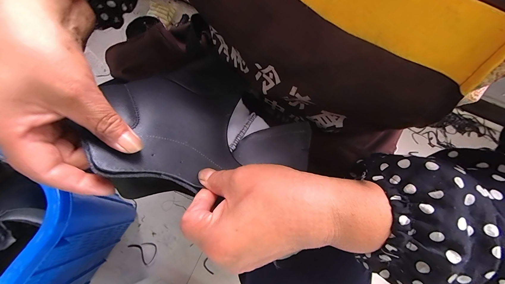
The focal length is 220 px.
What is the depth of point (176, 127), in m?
0.19
